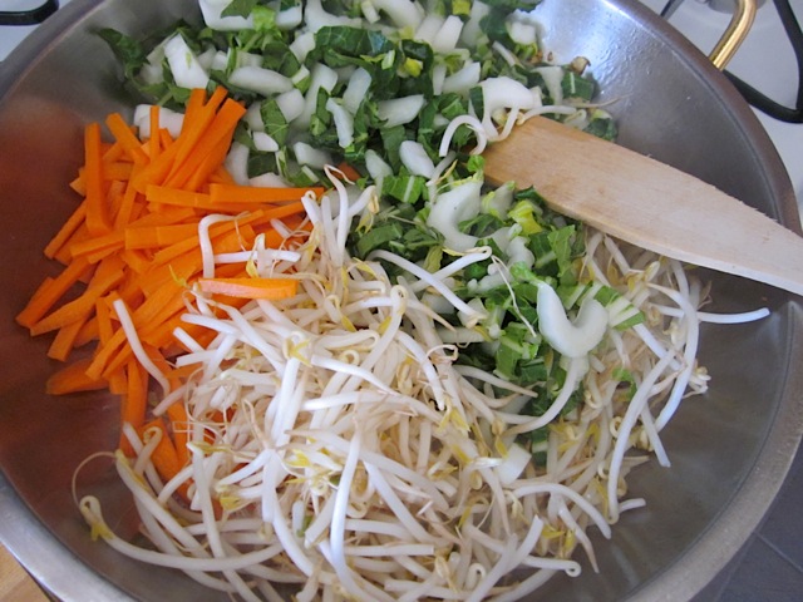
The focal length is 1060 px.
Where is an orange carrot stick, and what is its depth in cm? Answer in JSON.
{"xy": [94, 182], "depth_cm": 43.7}
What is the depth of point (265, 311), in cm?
40.8
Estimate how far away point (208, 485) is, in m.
0.39
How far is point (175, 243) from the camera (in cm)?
42.0
